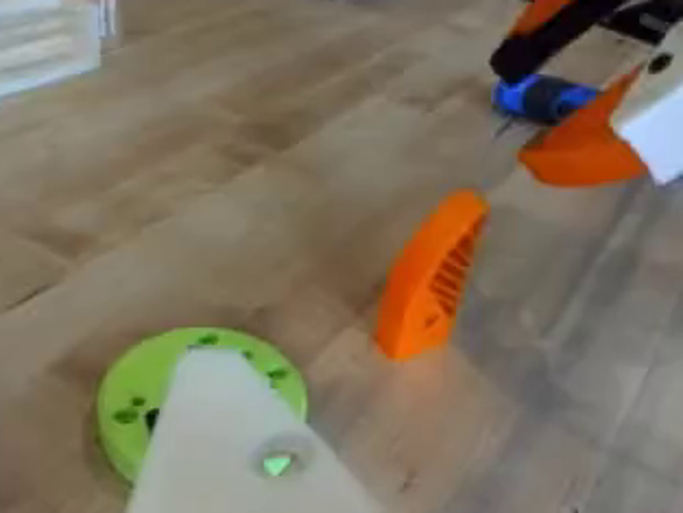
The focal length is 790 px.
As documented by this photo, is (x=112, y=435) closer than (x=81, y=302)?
Yes

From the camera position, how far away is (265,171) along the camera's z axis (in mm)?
565

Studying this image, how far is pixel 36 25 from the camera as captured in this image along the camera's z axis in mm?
620

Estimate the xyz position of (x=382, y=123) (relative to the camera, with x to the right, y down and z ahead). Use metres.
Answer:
(0.035, -0.109, 0.653)

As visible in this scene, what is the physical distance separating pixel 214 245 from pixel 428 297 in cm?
14.8

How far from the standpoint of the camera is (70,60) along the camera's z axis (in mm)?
639

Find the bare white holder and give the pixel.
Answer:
(234, 498)

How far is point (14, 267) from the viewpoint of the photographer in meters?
0.445

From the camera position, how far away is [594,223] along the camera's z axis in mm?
573

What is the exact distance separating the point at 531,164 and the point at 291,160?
0.889ft

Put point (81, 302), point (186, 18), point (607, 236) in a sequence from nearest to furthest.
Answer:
point (81, 302) → point (607, 236) → point (186, 18)

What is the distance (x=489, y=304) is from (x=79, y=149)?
29.7 centimetres

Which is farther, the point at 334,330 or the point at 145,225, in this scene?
the point at 145,225

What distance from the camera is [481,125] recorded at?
2.224ft

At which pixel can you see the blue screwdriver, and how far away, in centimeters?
(548, 94), 68.2 centimeters

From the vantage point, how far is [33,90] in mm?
611

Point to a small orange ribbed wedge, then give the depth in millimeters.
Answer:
(430, 273), 395 millimeters

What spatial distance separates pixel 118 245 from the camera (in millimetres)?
474

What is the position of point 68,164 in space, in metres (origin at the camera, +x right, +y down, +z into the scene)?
(-0.180, -0.061, 0.537)

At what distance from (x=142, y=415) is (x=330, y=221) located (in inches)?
8.48
